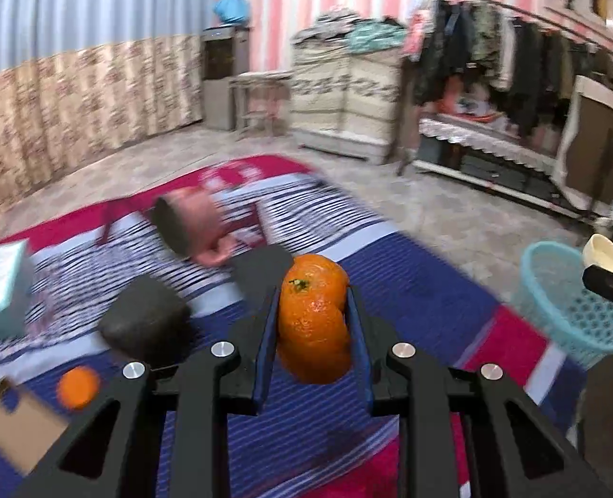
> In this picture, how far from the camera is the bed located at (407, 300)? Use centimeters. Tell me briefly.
Along the camera's viewing axis, the bed located at (407, 300) is 28.9 cm out.
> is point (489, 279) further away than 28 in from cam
yes
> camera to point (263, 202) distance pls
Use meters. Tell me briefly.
The distance from the camera to point (263, 202) is 0.414 m.
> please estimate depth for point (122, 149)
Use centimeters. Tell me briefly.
Measured from the camera, point (122, 149) is 210.9 cm away.
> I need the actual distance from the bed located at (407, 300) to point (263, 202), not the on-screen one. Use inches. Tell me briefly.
Going straight from the bed located at (407, 300) to point (263, 202) covers 9.4 in.
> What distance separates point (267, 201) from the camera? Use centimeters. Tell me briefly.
Relative to the camera, point (267, 201) sits at a depth of 41.6 cm.
